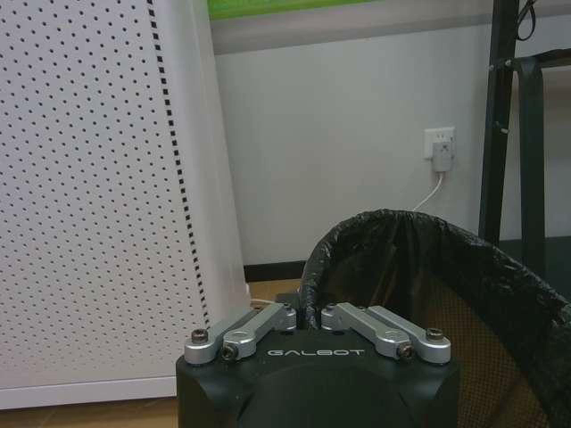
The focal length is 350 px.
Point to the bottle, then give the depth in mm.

I can't answer that: there isn't a bottle in the photo.

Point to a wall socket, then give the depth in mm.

432,139, 1005 millimetres

